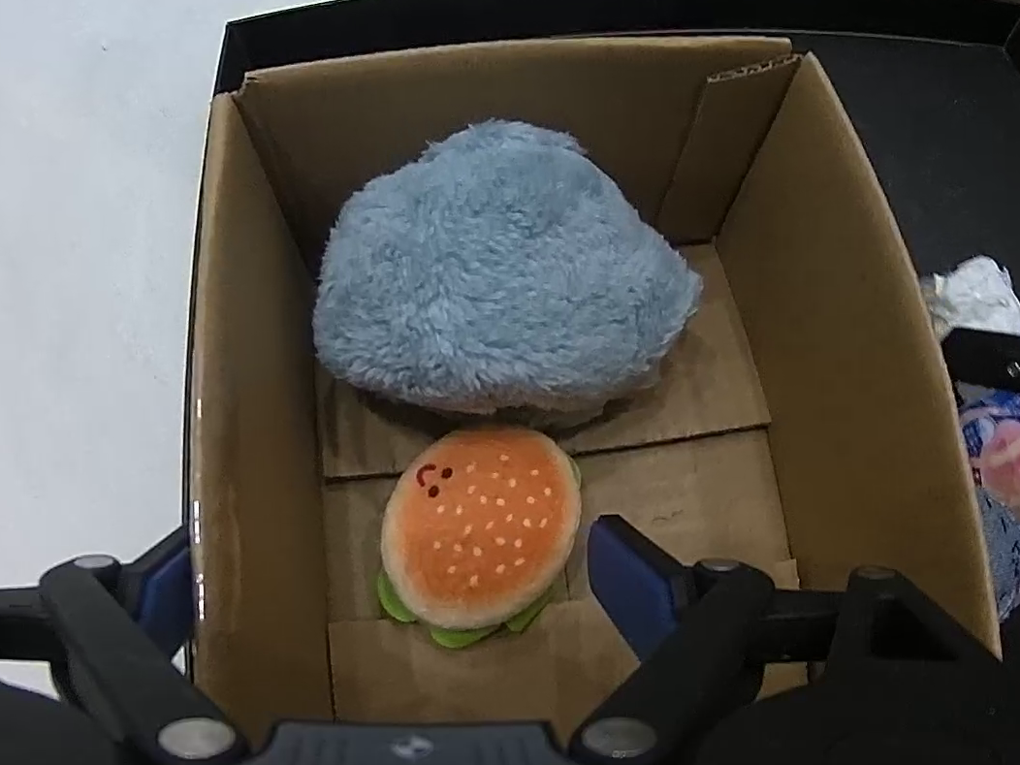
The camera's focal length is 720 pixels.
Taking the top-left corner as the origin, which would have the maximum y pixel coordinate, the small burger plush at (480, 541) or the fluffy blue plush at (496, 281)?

The small burger plush.

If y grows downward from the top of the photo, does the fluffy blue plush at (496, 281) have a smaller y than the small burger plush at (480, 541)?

Yes.

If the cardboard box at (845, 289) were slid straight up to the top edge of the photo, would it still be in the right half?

Yes.

